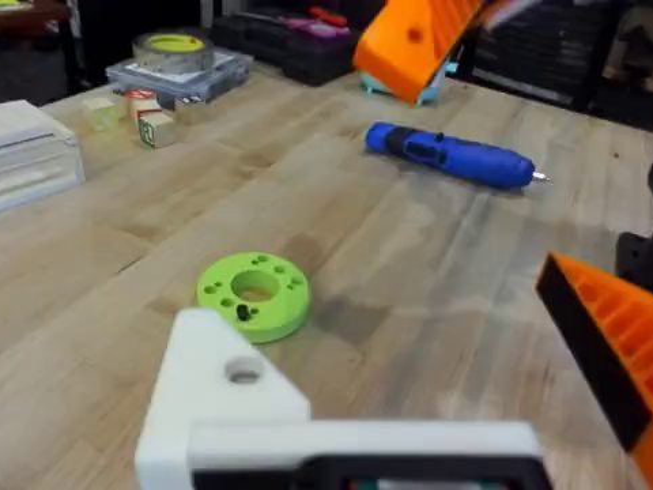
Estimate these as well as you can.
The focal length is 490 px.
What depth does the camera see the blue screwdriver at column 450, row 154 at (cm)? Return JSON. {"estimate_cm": 59.2}
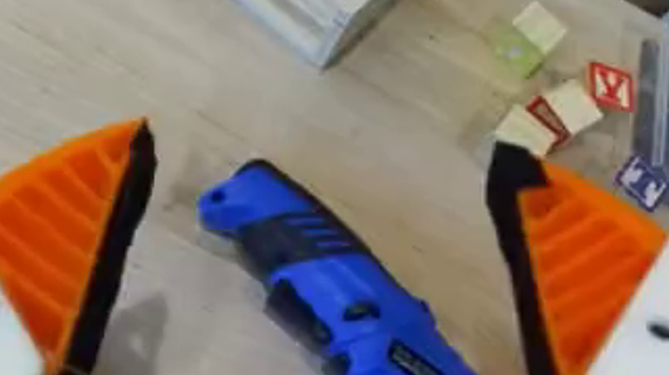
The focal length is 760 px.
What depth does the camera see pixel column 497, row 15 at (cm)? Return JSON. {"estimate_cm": 49.9}
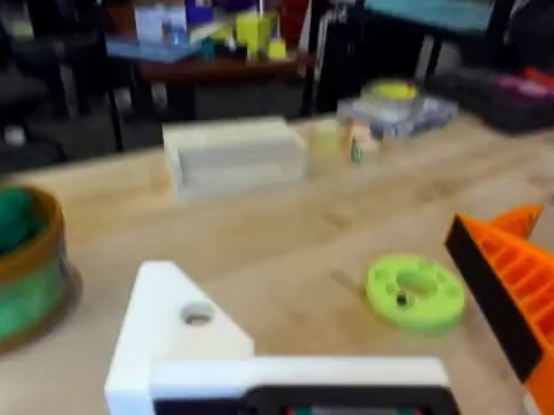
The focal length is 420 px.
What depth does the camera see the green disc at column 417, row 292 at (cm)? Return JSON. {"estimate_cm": 41.6}
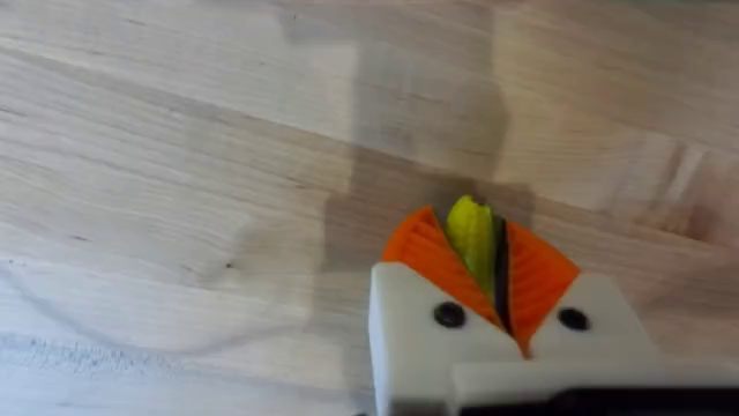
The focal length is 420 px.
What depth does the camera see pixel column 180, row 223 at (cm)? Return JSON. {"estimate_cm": 19.8}
